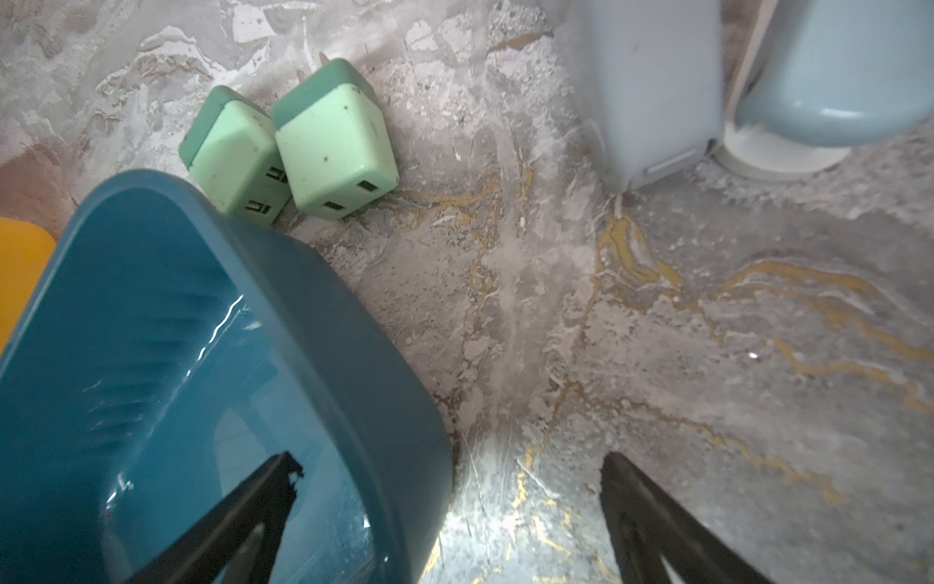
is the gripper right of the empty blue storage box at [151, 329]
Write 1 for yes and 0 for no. 1
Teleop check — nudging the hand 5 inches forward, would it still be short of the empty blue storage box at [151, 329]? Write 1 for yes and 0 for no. 0
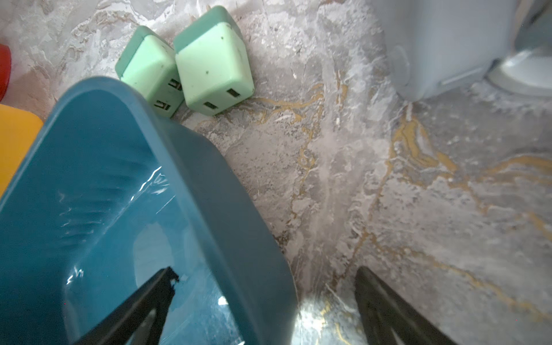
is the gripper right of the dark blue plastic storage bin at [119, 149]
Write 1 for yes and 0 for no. 1
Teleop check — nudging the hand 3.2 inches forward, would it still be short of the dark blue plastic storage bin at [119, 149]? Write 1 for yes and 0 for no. 0
